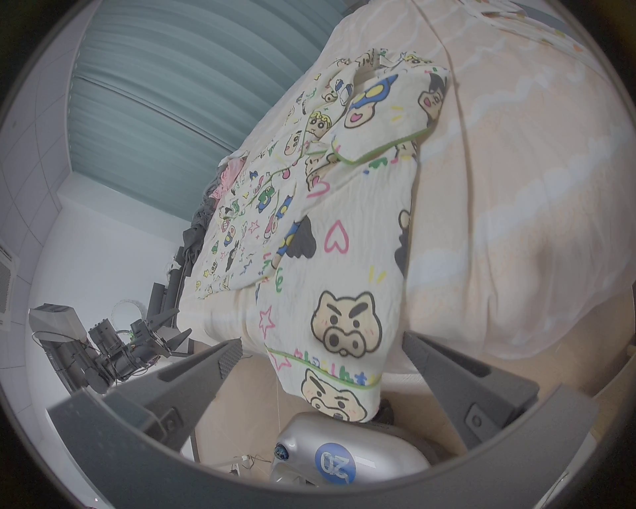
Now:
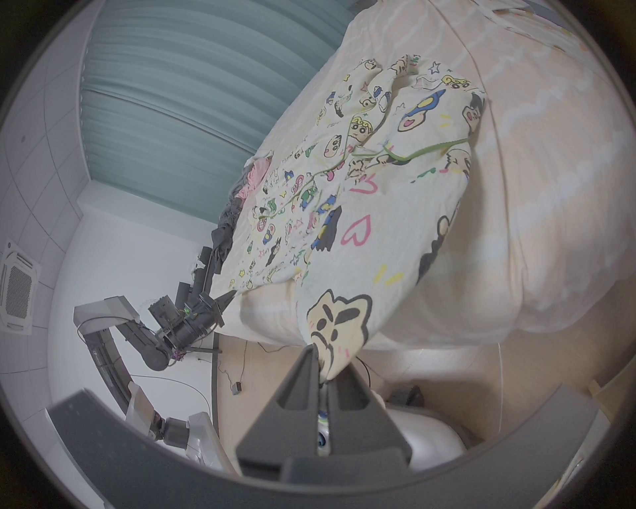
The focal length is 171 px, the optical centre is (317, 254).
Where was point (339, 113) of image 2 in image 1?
[304, 111]
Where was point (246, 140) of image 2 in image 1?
[228, 139]
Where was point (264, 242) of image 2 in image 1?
[225, 244]
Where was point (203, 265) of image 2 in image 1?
[178, 266]
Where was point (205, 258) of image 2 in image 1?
[181, 259]
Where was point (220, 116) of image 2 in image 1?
[203, 114]
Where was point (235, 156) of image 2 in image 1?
[216, 155]
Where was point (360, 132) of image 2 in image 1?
[318, 127]
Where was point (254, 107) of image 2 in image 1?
[238, 107]
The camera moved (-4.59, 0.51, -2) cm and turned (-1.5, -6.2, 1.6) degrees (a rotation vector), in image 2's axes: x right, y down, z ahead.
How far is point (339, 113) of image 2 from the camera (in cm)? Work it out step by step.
Match in image 1: (304, 111)
Lens distortion: too large to triangulate
Estimated depth ≈ 27.0 cm
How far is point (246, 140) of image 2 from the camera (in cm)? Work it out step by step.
Match in image 1: (228, 139)
Lens distortion: too large to triangulate
Estimated depth ≈ 146.0 cm
